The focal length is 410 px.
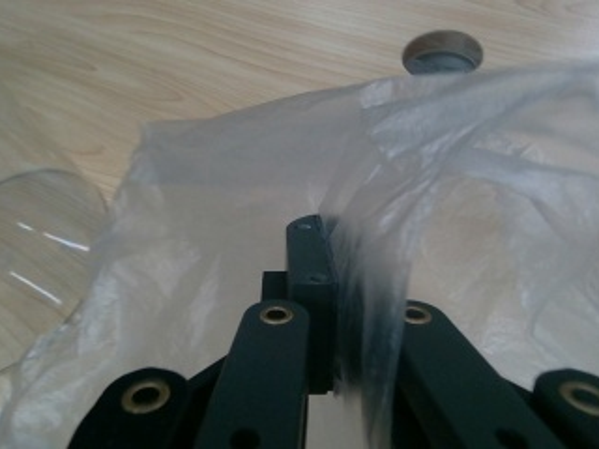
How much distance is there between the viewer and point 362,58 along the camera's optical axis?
27.6 centimetres

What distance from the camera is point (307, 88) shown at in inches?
10.69

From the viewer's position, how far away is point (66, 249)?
240mm

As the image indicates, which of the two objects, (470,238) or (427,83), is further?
(427,83)

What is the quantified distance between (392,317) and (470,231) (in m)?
0.151

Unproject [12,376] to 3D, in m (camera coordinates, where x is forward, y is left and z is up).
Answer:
(0.207, 0.150, -0.080)

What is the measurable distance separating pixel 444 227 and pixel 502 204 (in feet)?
0.102

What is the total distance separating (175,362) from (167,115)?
17.1 cm

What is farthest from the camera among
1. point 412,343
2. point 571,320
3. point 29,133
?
point 29,133

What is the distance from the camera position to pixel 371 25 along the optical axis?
29.1 cm

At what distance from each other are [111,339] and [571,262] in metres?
0.226

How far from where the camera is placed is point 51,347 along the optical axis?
21.1 cm

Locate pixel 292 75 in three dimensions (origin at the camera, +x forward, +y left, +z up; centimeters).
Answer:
(28.1, 0.5, 10.3)

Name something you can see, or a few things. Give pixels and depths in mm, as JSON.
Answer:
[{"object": "plastic bag", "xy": [489, 204], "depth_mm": 210}]

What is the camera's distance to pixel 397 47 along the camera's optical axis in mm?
275

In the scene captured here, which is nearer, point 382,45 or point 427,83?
point 427,83

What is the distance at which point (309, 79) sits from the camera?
0.276m

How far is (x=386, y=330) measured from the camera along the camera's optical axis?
0.236 ft
